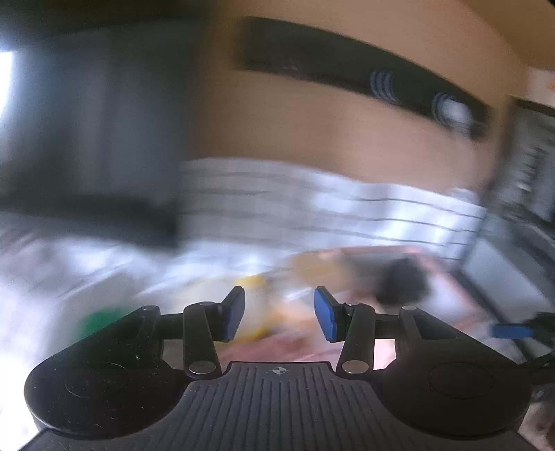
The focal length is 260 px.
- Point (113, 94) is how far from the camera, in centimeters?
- around 20.8 cm
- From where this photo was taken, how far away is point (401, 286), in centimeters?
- around 36.8 cm
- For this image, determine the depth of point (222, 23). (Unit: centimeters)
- around 28.3 cm
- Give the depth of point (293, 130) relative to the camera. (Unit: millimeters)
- around 374 mm
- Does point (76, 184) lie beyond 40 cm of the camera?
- nope
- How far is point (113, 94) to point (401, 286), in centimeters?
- around 45.9 cm
